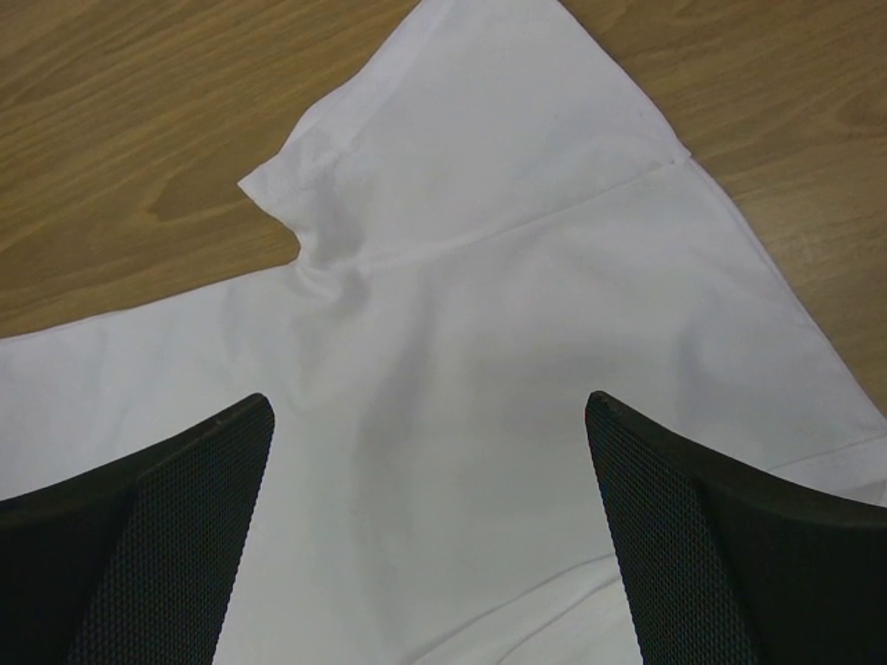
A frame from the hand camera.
How far off is the white cloth @ <519, 245> from the hand's fingertips? [cm] Roughly is fine. Digits only.
Answer:
12
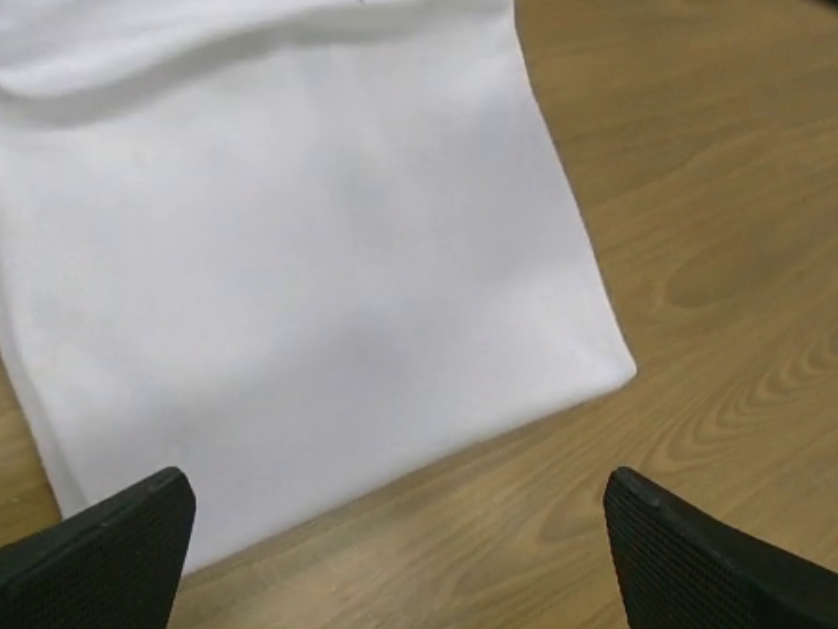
How far off is the white cloth @ <273, 236> from the hand's fingertips? [cm] Roughly is fine. Digits only.
Answer:
12
